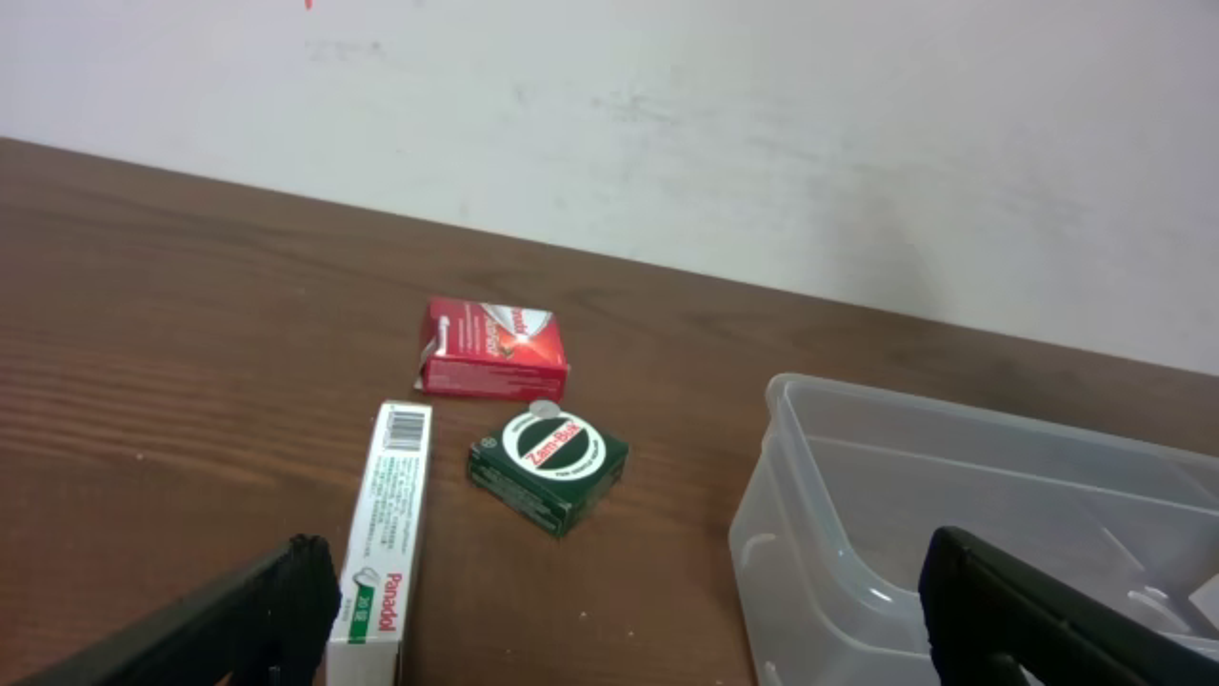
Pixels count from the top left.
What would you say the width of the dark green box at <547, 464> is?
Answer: Somewhere near 64 mm.
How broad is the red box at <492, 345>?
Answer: Close to 88 mm.
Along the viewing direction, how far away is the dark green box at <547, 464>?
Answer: It's 319 mm away.
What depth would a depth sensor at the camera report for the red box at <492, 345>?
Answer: Roughly 385 mm.
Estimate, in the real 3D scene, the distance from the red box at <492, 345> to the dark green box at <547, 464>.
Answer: I get 99 mm.
